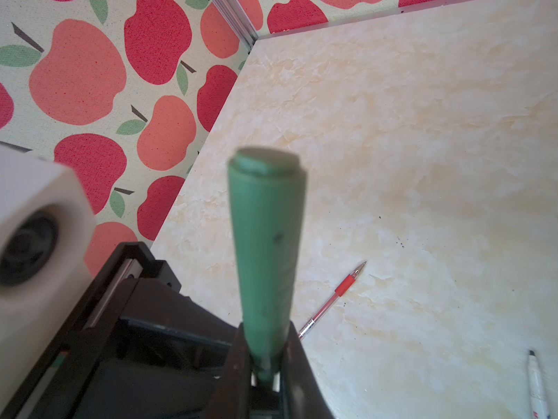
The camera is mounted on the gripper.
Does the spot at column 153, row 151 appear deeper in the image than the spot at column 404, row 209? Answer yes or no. yes
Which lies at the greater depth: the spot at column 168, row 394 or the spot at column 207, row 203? the spot at column 207, row 203
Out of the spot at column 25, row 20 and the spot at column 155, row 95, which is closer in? the spot at column 25, row 20
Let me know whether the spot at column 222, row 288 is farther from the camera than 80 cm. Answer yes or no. no
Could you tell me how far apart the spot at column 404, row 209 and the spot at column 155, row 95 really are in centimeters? ~58.3 cm
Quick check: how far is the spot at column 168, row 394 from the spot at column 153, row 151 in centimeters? ~60.9 cm
